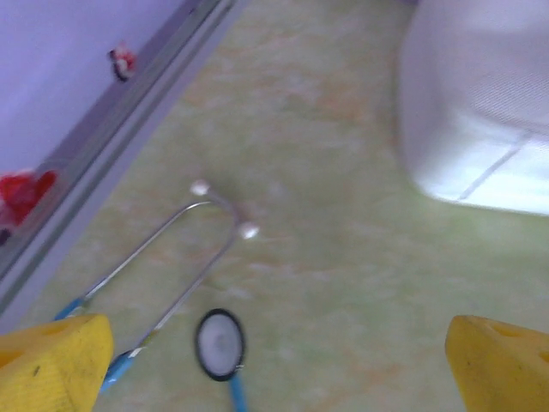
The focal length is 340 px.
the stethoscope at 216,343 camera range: 23.3 cm
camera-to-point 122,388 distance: 22.5 cm
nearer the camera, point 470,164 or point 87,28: Point 470,164
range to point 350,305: 25.2 cm
